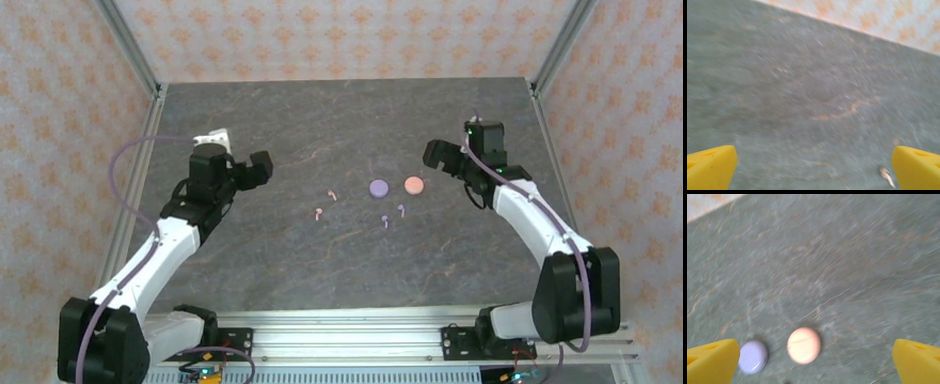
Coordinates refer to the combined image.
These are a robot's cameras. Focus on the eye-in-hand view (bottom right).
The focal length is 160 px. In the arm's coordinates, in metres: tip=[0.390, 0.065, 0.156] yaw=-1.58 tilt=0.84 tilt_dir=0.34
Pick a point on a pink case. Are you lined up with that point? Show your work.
Pink case: pixel (803, 345)
Where the gripper would land if it went straight down: (850, 342)
Offset right in the picture ~ -0.062 m
Offset up in the picture ~ -0.005 m
Picture right, in the arm's axes = (cos(yaw), sin(yaw)) = (cos(-1.58), sin(-1.58)) = (-0.009, -1.000)
Picture up, in the arm's axes = (-sin(yaw), cos(yaw)) = (1.000, -0.009)
Move = offset right * picture right + offset up * picture up = -0.062 * (-0.009, -1.000) + (-0.005) * (1.000, -0.009) = (-0.004, 0.062) m
Target = tip + move = (0.390, 0.065) + (-0.004, 0.062) = (0.386, 0.127) m
Distance to move = sqrt((-0.004)**2 + 0.062**2) = 0.062 m
Lined up (within 0.02 m)? 0.062 >= 0.02, so no
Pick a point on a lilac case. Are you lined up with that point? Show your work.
Lilac case: pixel (753, 356)
Where the gripper would land if it went straight down: (850, 342)
Offset right in the picture ~ -0.148 m
Offset up in the picture ~ -0.021 m
Picture right, in the arm's axes = (cos(yaw), sin(yaw)) = (cos(-1.58), sin(-1.58)) = (-0.009, -1.000)
Picture up, in the arm's axes = (-sin(yaw), cos(yaw)) = (1.000, -0.009)
Move = offset right * picture right + offset up * picture up = -0.148 * (-0.009, -1.000) + (-0.021) * (1.000, -0.009) = (-0.020, 0.148) m
Target = tip + move = (0.390, 0.065) + (-0.020, 0.148) = (0.370, 0.213) m
Distance to move = sqrt((-0.020)**2 + 0.148**2) = 0.149 m
Lined up (within 0.02 m)? 0.149 >= 0.02, so no
